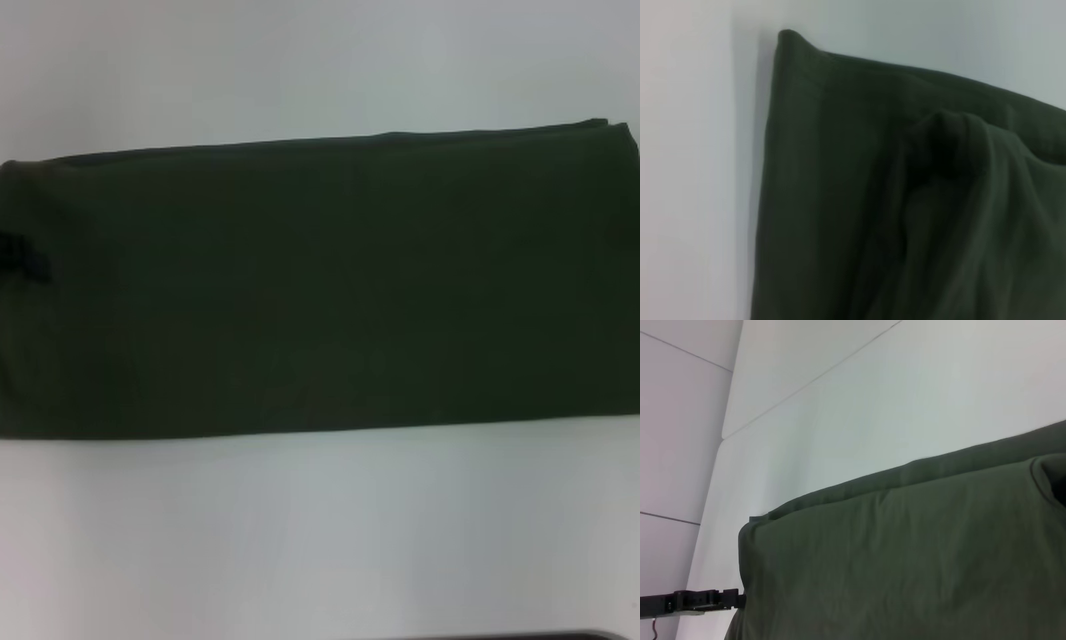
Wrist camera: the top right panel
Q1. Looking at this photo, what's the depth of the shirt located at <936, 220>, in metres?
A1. 0.194 m.

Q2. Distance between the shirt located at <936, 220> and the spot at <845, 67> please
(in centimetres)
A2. 7.5 cm.

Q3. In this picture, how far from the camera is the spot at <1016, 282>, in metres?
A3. 0.223 m.

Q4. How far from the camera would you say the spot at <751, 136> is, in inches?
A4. 7.5 in.

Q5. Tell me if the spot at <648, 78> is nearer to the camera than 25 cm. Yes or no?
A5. Yes.

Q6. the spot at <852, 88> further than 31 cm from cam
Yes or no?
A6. No.

